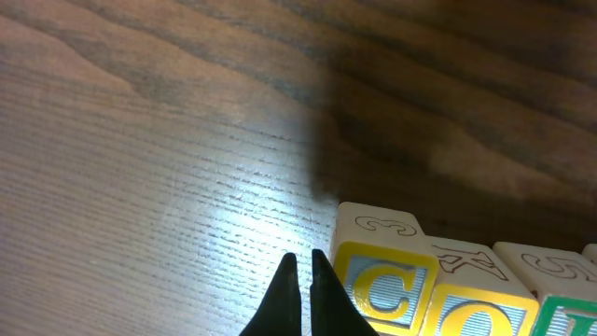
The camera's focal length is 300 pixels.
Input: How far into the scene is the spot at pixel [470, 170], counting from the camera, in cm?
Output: 10.8 cm
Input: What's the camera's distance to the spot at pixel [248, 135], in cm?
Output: 11.6 cm
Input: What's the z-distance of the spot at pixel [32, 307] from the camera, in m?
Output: 0.157 m
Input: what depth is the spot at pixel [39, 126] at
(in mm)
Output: 128 mm
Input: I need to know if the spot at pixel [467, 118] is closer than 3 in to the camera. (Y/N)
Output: N
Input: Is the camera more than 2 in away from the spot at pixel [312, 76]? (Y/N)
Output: Y
